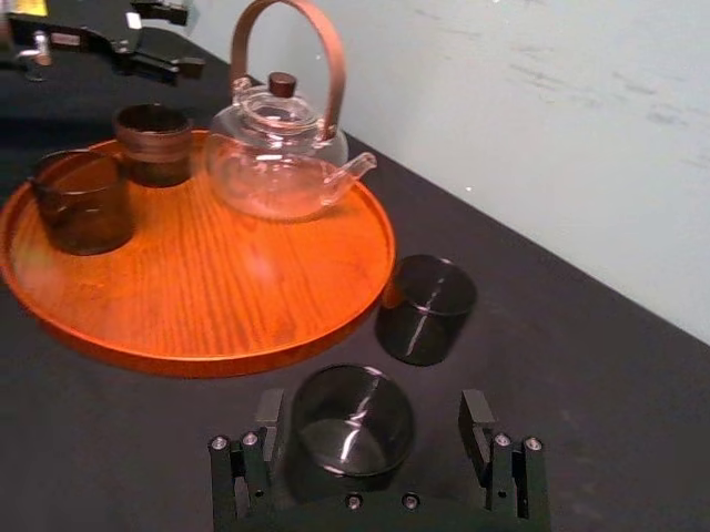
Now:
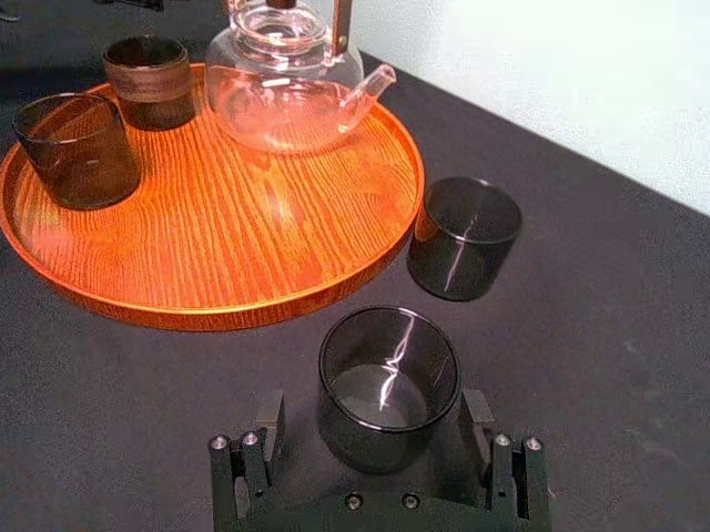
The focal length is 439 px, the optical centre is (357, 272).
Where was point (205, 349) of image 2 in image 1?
[183, 394]
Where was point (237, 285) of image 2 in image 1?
[219, 336]
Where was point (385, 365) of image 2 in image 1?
[349, 420]
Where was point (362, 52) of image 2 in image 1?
[347, 135]
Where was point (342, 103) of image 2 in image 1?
[326, 180]
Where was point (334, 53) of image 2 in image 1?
[323, 138]
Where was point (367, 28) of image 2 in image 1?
[353, 113]
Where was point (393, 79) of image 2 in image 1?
[373, 165]
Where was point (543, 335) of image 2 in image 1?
[491, 401]
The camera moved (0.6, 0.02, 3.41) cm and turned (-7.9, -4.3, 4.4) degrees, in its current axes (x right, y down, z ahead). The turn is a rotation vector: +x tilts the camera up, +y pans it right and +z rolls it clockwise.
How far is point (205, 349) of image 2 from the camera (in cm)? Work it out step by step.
Match in image 1: (183, 394)
Lens distortion: small
With the camera's turn undone = (183, 394) rotated by (7.9, 4.3, -4.4) degrees = (232, 340)
Parallax in x = 232 - 205 = 27 px
Pixels from centre = 232 - 357 = -125 px
Depth = (focal length * move right - pixels from centre * move ahead) / parallax = (439 * 0.6 - (-125) * 3.41) / 27 = (263.4 - (-426.25)) / 27 = 689.65 / 27 = 25.5 cm
